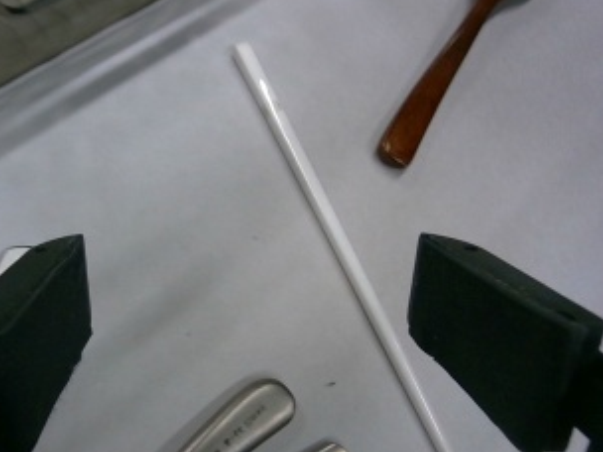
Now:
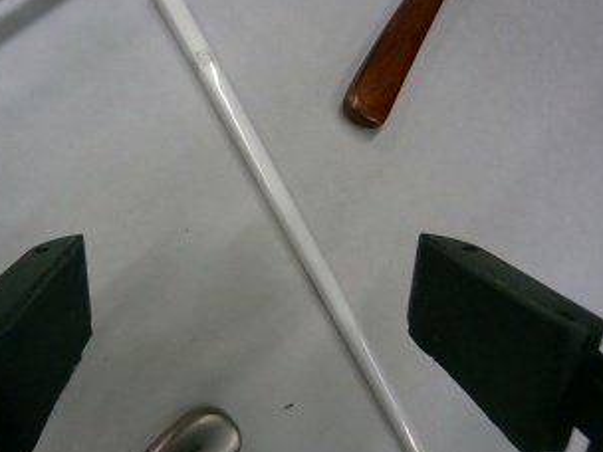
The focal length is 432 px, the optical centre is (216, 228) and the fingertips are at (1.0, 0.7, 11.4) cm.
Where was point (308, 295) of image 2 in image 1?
[349, 296]
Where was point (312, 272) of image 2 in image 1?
[352, 278]
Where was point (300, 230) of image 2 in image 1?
[344, 244]
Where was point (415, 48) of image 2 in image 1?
[433, 109]
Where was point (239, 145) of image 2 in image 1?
[297, 174]
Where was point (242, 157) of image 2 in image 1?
[299, 184]
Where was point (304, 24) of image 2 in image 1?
[348, 86]
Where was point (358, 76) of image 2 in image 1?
[389, 128]
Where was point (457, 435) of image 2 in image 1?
[470, 423]
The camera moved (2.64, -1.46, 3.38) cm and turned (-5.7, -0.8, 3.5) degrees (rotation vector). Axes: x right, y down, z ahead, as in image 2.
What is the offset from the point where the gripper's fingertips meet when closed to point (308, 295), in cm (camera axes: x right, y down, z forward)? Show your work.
In image 1: (349, 296)
Lens distortion: small
Corrected for the turn = (349, 296) rotated by (5.7, 0.8, -3.5) degrees = (357, 244)
Shift in y = 244 − 295 = -51 px
Pixels from centre = 244 − 228 = 16 px
Depth = (focal length × move down − pixels from centre × move ahead) / shift = (432 × (-1.46) − 16 × 3.38) / (-51) = (-630.72 − 54.08) / (-51) = -684.8 / (-51) = 13.4 cm
Right of the camera = (x − centre x) × depth / focal length = (308 − 216) × 13.4 / 432 = 2.9 cm
Down from the camera = (y − centre y) × depth / focal length = (295 − 228) × 13.4 / 432 = 2.1 cm
From the fingertips = (right, down, depth) − fingertips = (2.9, 2.1, 13.4) − (1.0, 0.7, 11.4) = (1.9, 1.4, 2.0) cm
If I closed now, would that point be between the fingertips? no
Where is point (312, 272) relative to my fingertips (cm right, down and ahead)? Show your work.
In image 1: (352, 278)
Lens distortion: small
Corrected for the turn = (352, 278) rotated by (5.7, 0.8, -3.5) degrees = (359, 226)
Shift in x = 359 − 312 = 47 px
Pixels from centre = 359 − 216 = 143 px
Depth = (focal length × move right − pixels from centre × move ahead) / shift = (432 × 2.64 − 143 × 3.38) / 47 = (1140.48 − 483.34) / 47 = 657.14 / 47 = 14.0 cm
Right of the camera = (x − centre x) × depth / focal length = (312 − 216) × 14.0 / 432 = 3.1 cm
Down from the camera = (y − centre y) × depth / focal length = (272 − 228) × 14.0 / 432 = 1.4 cm
From the fingertips = (right, down, depth) − fingertips = (3.1, 1.4, 14.0) − (1.0, 0.7, 11.4) = (2.1, 0.7, 2.6) cm
If I closed now, would that point be between the fingertips? no
